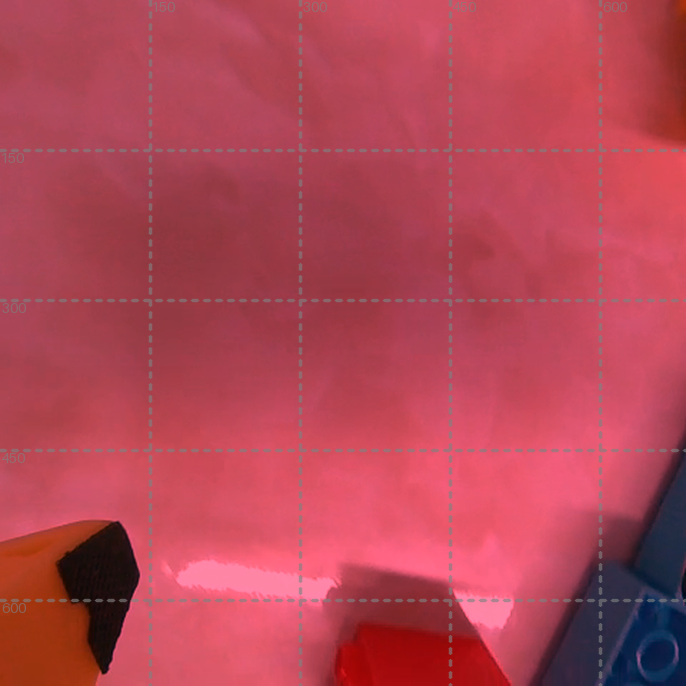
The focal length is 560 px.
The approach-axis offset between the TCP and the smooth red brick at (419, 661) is 0.025 metres.
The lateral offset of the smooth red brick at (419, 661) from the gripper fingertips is 0.003 metres to the right.
